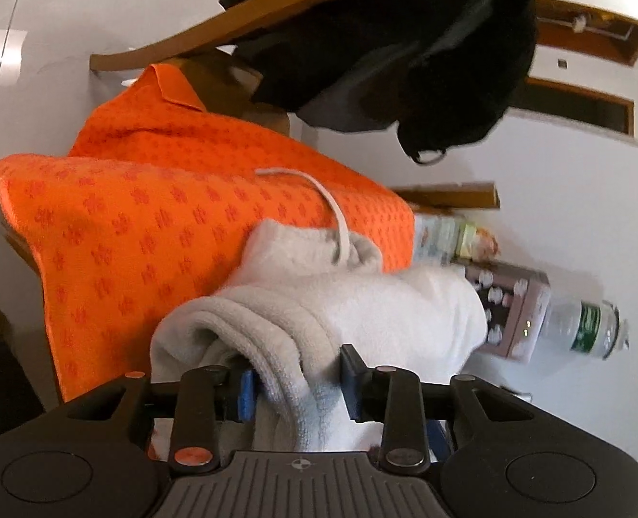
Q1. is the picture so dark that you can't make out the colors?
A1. no, it's lit well enough to see the colors clearly.

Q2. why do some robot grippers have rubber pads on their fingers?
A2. rubber adds friction, so things are less likely to slip out of the grip.

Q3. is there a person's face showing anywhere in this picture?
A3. no, no face is visible

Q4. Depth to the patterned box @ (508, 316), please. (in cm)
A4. 102.1

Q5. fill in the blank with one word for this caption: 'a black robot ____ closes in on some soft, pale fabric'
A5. gripper

